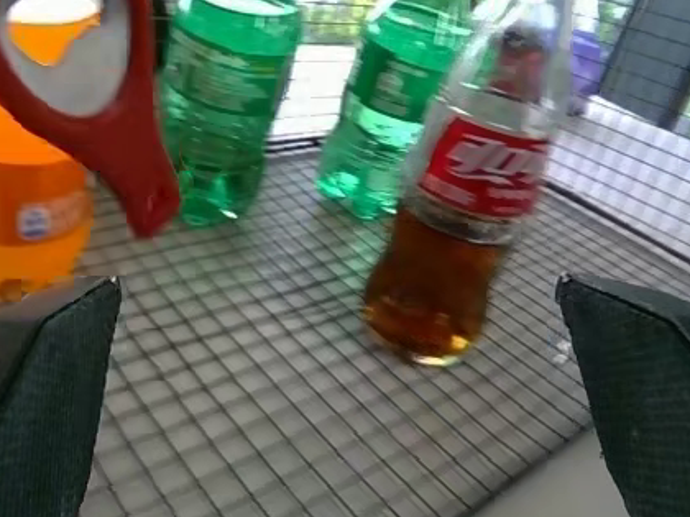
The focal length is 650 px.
Seen from the camera, the spot at pixel (x=217, y=411) lies at a depth of 0.236 meters.
The spot at pixel (x=33, y=245) and the spot at pixel (x=385, y=356) are 0.153 meters apart.
The z-distance from the camera to the spot at pixel (x=327, y=317) is 0.303 meters.
The spot at pixel (x=641, y=389) sits 0.083 meters from the camera.
Along the camera's viewing axis, the spot at pixel (x=33, y=245) is 0.237 meters out.
